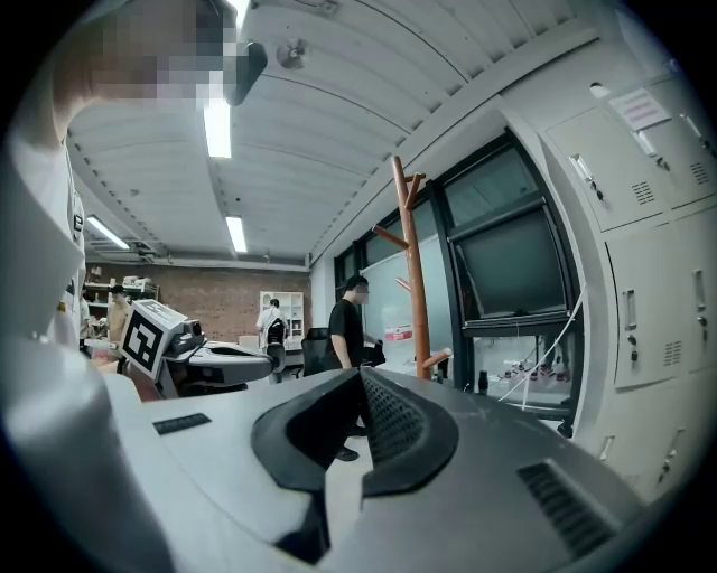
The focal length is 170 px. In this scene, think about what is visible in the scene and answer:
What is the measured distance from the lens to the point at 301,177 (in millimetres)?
1834

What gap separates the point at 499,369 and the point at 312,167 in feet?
9.330

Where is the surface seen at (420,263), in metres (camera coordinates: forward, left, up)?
(0.394, -0.146, 0.051)

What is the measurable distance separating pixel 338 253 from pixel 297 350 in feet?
8.491

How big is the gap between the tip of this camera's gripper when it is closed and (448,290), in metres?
1.520

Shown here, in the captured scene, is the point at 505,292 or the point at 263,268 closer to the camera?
the point at 505,292

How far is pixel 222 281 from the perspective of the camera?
3505mm

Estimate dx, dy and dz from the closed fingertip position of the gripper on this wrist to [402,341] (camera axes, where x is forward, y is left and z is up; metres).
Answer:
(1.088, -0.321, -0.373)

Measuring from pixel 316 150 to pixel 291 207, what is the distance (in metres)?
1.121

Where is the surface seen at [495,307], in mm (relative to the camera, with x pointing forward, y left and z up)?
(1241, -1181, -199)

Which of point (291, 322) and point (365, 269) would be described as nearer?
point (365, 269)

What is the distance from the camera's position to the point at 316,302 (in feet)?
13.594

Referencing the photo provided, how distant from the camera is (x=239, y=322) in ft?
11.668

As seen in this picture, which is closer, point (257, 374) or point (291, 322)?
point (257, 374)

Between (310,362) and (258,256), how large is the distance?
10.329ft

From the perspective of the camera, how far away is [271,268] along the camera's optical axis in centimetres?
401.2

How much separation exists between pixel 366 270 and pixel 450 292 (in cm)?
162.4

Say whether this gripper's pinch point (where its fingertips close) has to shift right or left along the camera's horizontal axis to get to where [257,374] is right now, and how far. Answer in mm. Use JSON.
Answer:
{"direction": "left", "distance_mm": 116}

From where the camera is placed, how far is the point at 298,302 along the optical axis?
422.6cm

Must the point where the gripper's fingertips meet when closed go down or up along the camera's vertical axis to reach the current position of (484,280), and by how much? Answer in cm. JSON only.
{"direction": "up", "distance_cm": 8.9}

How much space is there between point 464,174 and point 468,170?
0.198 ft

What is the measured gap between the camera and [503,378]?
113.7 cm

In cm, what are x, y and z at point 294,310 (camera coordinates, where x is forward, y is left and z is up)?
(411.7, 168.4, -66.7)

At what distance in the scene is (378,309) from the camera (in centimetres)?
252.0

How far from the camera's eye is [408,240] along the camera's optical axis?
0.403m

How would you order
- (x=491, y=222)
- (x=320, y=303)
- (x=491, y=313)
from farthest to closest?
(x=320, y=303) > (x=491, y=313) > (x=491, y=222)

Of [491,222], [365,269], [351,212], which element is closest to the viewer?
[491,222]
